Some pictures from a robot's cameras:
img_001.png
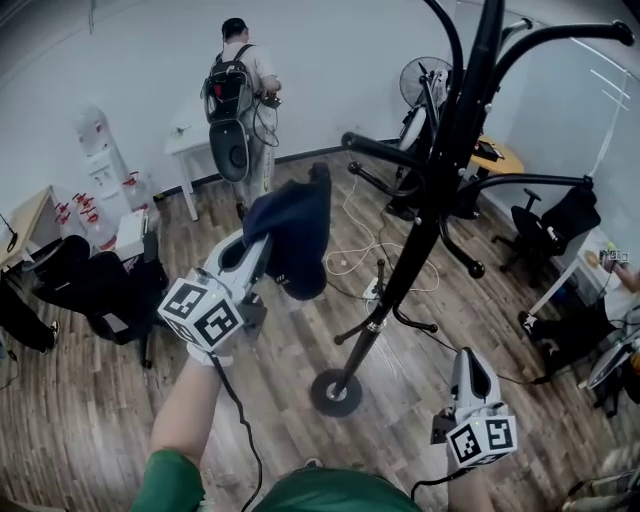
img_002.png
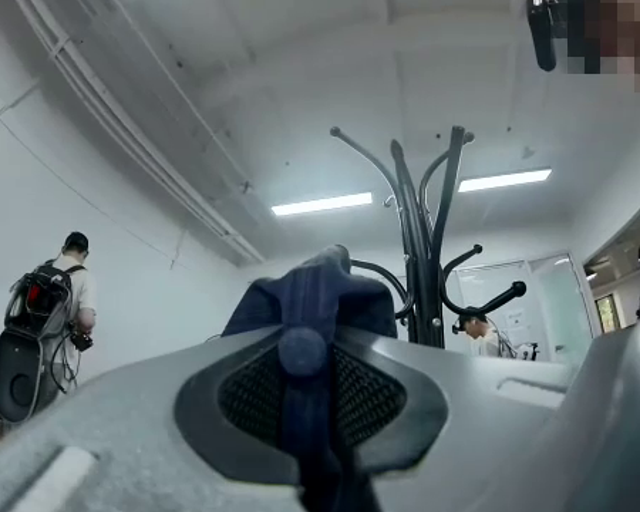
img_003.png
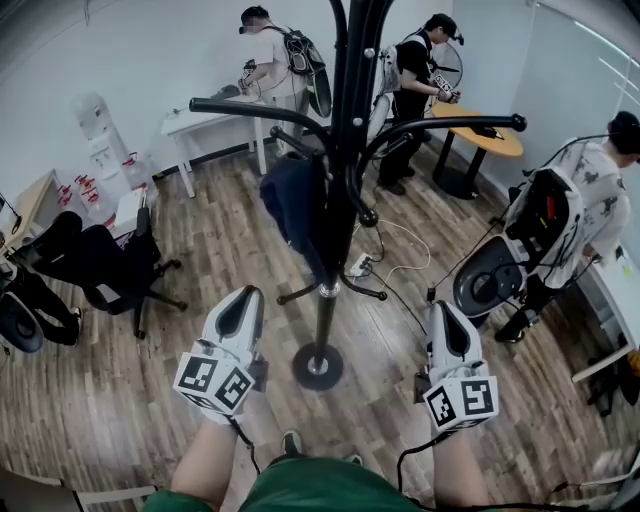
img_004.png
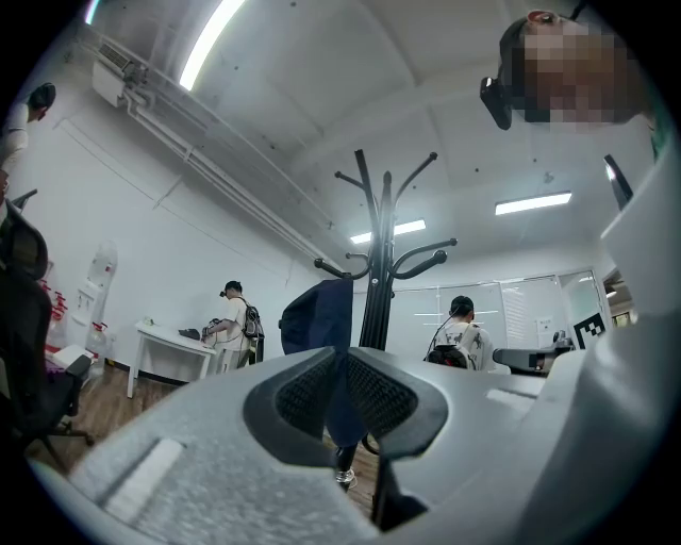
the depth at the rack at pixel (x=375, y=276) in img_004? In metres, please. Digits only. 0.31
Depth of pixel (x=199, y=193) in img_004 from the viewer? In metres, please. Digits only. 1.87
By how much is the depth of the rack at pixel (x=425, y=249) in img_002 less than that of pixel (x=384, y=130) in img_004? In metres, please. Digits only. 1.52
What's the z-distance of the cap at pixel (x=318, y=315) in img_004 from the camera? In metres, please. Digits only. 0.26
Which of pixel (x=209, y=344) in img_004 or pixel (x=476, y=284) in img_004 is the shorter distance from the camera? pixel (x=209, y=344) in img_004
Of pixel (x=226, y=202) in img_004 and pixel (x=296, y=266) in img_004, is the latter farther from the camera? Yes.
